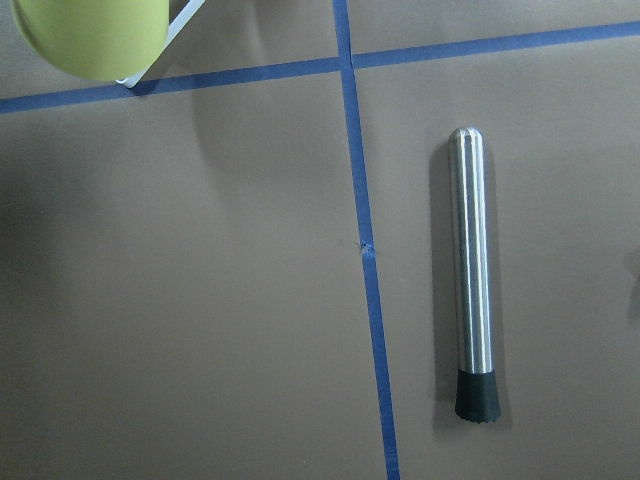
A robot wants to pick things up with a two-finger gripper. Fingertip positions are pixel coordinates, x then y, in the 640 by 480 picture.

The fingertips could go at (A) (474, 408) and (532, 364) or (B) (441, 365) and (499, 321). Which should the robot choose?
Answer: B

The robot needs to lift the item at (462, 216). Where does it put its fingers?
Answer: [[437, 275], [499, 272]]

